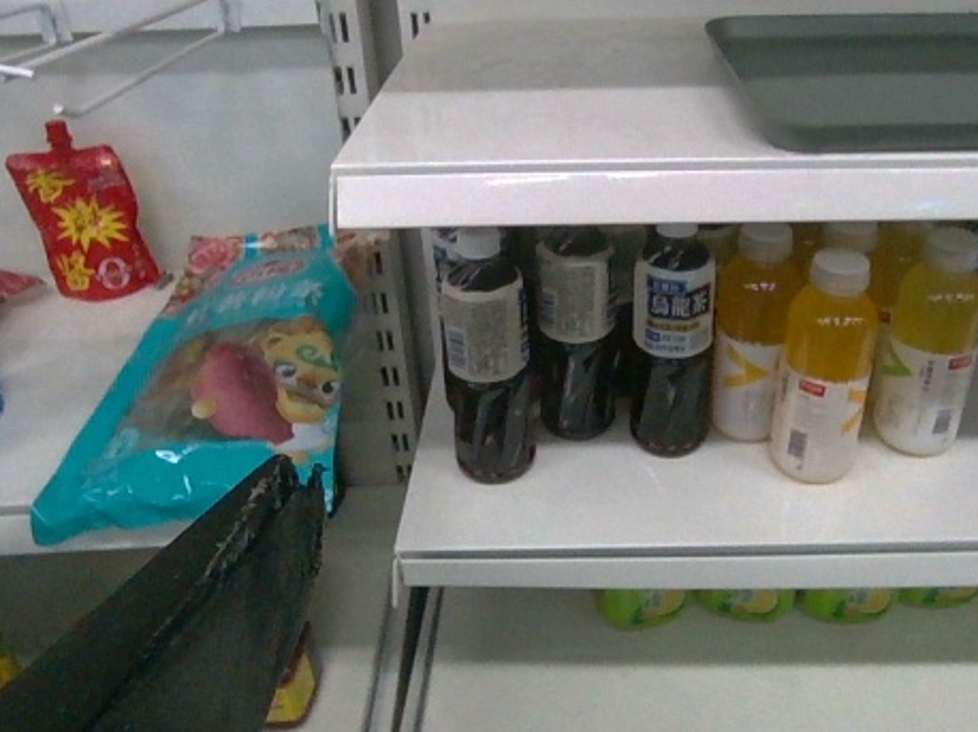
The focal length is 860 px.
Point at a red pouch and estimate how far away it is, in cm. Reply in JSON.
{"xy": [82, 210], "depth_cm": 80.4}
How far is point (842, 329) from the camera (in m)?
0.615
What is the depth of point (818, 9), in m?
0.785
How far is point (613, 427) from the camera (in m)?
0.744
